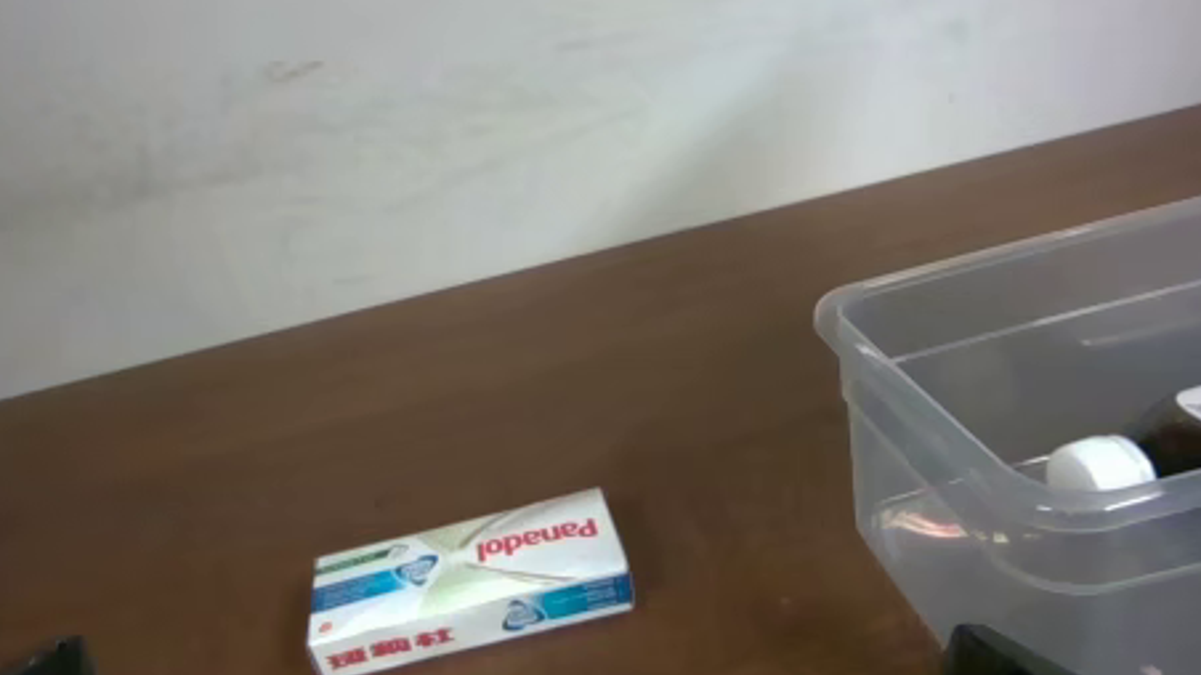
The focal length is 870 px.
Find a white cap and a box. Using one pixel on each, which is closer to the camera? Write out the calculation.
White cap: at (1098, 463), depth ≈ 28.5 cm
Box: at (503, 578), depth ≈ 32.6 cm
Depths: 28.5 < 32.6
Closer: white cap
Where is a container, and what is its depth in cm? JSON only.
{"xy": [1181, 583], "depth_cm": 21.9}
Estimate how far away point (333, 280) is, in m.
0.630
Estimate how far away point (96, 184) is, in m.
0.577
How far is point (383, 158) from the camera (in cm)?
59.4
